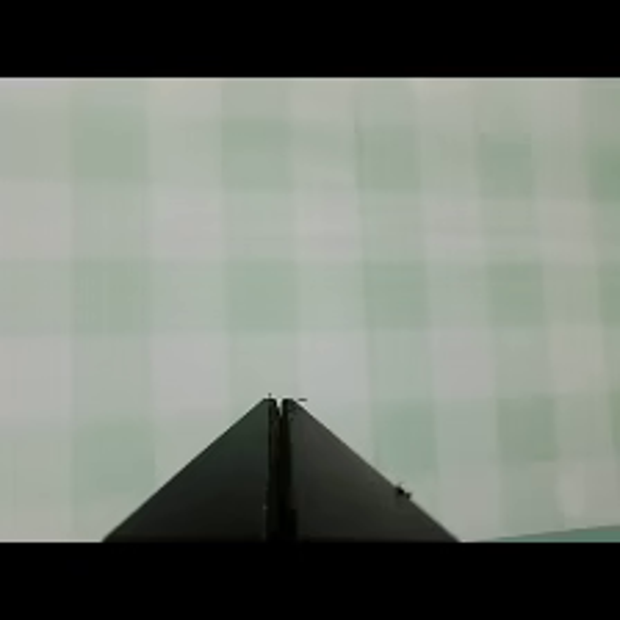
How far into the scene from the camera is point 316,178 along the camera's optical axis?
37.7 centimetres

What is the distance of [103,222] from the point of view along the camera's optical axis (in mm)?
343

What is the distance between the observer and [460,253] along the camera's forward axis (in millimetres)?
394

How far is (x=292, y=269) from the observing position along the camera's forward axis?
36.6cm

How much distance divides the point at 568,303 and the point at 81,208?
0.291 meters

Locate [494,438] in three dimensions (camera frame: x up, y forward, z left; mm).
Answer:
(-68, 383, -118)

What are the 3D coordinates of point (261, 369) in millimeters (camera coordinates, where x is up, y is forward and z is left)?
(-26, 354, 15)

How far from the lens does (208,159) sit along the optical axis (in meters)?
0.362

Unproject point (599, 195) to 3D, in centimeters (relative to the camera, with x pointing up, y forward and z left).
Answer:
(8.1, 42.5, -19.9)

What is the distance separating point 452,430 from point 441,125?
0.182 meters

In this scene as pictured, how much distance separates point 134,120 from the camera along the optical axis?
0.353m

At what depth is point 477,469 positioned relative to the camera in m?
0.377

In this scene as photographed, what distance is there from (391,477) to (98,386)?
0.164 meters

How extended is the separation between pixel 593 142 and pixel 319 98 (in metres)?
0.185

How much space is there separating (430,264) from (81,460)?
219mm

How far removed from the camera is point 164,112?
35.8 centimetres

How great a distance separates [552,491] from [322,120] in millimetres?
253

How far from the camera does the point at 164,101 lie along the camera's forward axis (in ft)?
1.178
